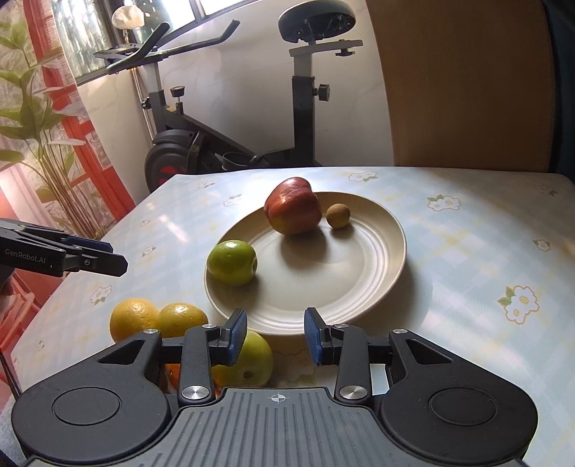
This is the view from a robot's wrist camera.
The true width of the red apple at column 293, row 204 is 5.6 centimeters.
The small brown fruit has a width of 2.7 centimeters.
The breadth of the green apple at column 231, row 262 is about 4.9 centimeters.
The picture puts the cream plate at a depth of 23.6 centimeters.
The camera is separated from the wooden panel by 26.4 centimeters.
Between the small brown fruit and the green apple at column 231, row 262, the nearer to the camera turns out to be the green apple.
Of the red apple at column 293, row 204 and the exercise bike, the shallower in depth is the red apple.
